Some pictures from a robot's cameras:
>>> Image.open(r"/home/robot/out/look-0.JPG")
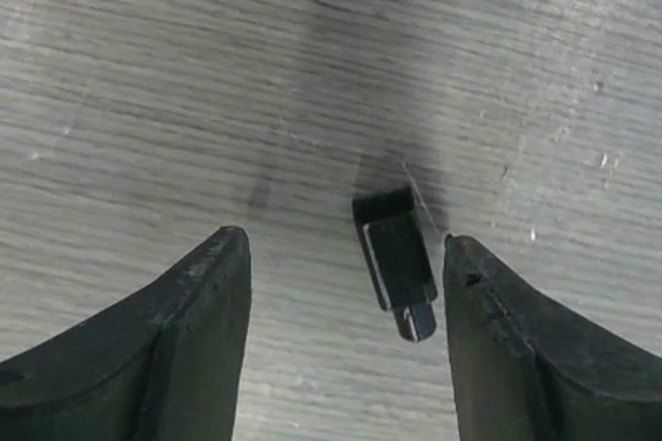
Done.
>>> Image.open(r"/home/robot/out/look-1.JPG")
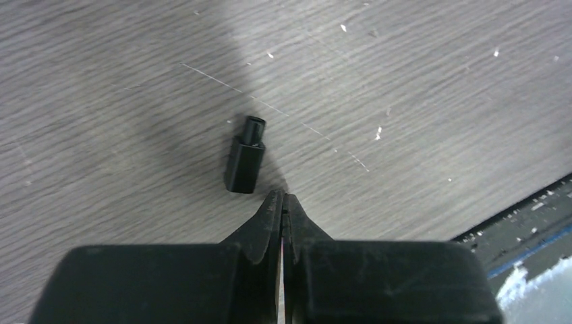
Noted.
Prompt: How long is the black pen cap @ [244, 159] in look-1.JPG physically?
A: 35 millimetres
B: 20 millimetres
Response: A

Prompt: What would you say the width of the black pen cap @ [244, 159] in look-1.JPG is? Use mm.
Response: 15 millimetres

